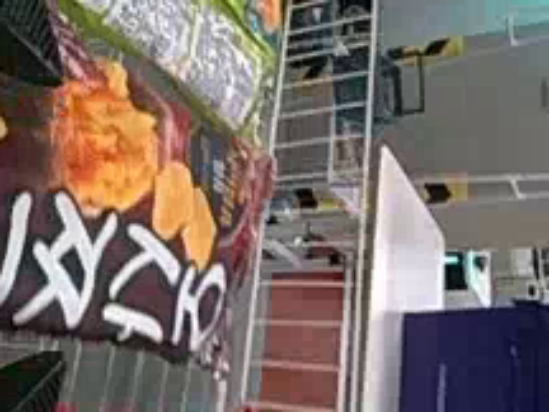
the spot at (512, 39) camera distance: 2.2 meters
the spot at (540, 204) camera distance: 2.2 meters
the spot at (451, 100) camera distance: 2.3 meters
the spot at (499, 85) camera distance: 2.2 meters
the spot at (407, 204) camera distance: 1.3 meters
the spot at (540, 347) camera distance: 1.0 meters
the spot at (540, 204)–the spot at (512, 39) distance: 0.7 meters
